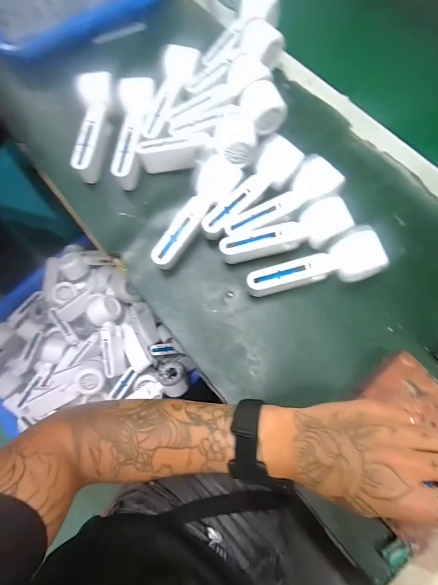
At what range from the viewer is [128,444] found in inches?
11.18

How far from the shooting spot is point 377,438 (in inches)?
9.21

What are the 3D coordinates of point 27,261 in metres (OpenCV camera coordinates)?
(-0.592, -0.094, 0.932)

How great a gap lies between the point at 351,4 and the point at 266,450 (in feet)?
2.846

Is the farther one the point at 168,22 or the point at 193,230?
the point at 168,22

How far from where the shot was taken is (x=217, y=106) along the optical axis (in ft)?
1.422

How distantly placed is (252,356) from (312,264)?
0.133 m

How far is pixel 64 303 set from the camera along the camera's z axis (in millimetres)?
684

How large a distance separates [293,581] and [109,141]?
26.44 inches

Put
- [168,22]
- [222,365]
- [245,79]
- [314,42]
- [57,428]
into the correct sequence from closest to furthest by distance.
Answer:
[57,428] < [222,365] < [245,79] < [168,22] < [314,42]

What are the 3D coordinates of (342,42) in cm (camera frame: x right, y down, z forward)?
(28.7, -57.9, 70.1)

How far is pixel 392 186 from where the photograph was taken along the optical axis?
16.27 inches

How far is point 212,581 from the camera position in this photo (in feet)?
1.168

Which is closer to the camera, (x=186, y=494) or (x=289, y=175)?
(x=289, y=175)

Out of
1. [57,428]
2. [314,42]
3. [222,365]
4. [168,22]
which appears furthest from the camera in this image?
[314,42]

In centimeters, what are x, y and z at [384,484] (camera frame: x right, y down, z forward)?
(12.0, 13.8, 21.8)

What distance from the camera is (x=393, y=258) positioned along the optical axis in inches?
15.49

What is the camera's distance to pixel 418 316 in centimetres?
37.9

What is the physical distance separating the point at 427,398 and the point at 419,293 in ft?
0.443

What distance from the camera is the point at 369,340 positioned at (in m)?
0.376

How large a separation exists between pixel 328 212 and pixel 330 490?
29.6cm

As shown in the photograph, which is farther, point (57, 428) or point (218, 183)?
point (218, 183)

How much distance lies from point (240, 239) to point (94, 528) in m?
0.446
